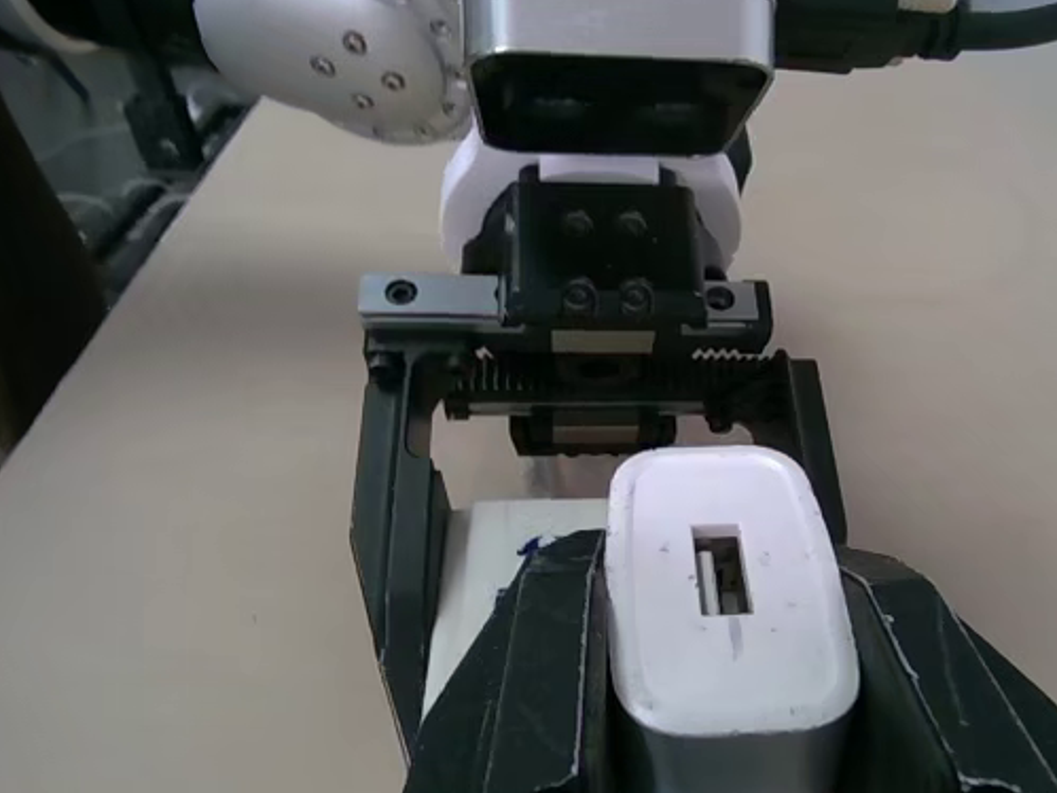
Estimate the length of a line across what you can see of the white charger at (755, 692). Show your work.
Actual span ≈ 2.0 cm
Edge pixels: (620, 700), (857, 687)
Span in pixels = √((857 - 620)² + (700 - 687)²) = 237 px
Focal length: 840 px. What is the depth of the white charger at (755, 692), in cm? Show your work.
Distance from the camera = focal length · actual span / span in pixels = 840 · 2.0 / 237 = 7.1 cm
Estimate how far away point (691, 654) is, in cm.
7.4
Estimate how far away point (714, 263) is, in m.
0.173
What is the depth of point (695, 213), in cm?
15.8
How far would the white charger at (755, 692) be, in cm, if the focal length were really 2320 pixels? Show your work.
Distance from the camera = focal length · actual span / span in pixels = 2320 · 2.0 / 237 = 19.6 cm
